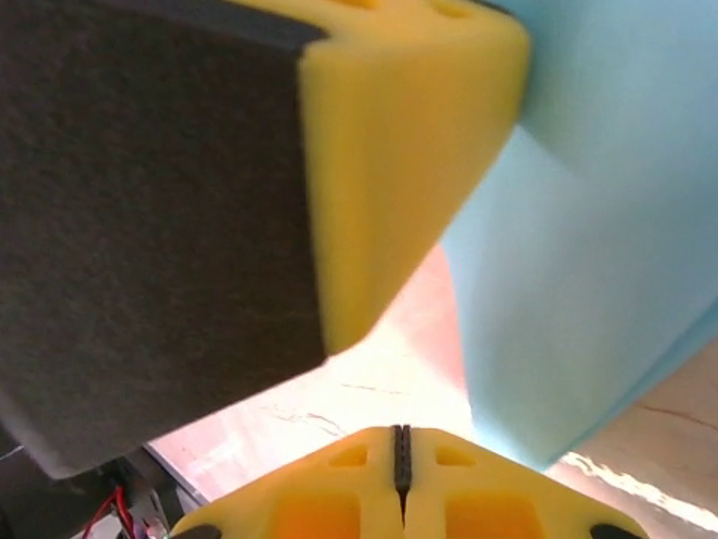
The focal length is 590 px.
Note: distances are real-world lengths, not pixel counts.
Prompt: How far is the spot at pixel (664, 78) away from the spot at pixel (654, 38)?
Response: 4 mm

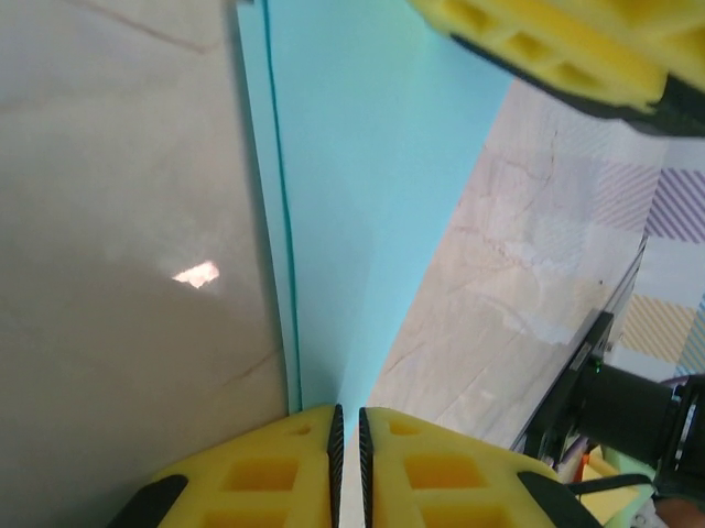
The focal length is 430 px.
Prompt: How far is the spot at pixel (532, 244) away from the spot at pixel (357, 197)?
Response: 123 mm

